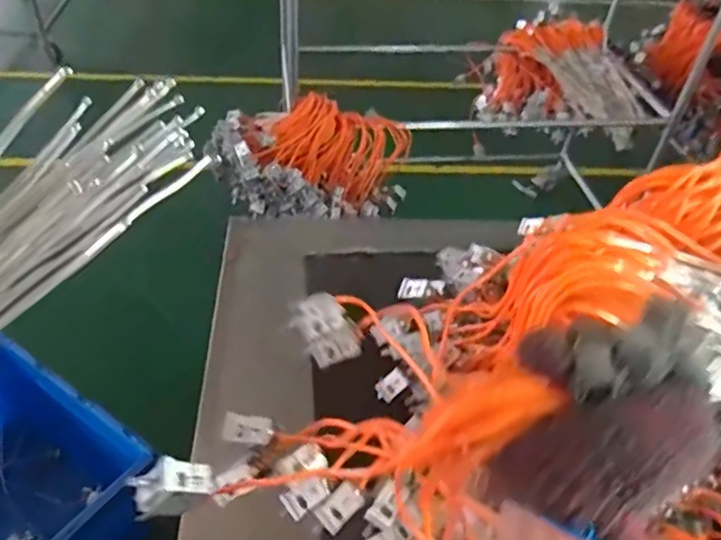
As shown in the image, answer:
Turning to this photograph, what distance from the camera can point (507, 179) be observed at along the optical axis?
2308 millimetres

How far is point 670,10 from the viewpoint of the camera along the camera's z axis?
230.4 centimetres

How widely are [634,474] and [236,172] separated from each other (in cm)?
127.8

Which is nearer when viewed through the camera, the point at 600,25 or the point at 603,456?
the point at 603,456

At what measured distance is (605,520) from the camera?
0.276 metres

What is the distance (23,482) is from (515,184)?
6.198 ft

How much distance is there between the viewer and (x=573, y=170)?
2.264 m

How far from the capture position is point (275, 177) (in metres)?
1.430

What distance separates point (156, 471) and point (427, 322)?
38.0 centimetres

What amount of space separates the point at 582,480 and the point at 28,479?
1.425m

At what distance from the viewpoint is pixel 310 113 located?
1496 millimetres

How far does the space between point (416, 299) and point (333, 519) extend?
0.315 metres

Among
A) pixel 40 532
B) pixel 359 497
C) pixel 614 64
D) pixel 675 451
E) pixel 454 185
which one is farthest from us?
pixel 454 185

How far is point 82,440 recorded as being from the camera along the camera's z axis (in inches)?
54.25

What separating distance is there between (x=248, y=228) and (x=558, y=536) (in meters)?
0.739

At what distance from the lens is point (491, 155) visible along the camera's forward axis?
217.3cm

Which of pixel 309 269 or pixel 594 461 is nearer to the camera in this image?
pixel 594 461

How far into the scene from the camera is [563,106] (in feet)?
6.434

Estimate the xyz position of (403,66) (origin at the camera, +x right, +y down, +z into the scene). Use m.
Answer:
(0.139, -0.666, 1.989)

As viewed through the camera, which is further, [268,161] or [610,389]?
[268,161]

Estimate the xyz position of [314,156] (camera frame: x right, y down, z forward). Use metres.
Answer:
(-0.115, -0.287, 1.517)

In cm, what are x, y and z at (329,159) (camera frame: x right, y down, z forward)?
(-8.0, -27.9, 152.9)

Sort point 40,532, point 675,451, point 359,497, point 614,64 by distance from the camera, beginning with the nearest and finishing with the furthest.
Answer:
1. point 675,451
2. point 359,497
3. point 40,532
4. point 614,64
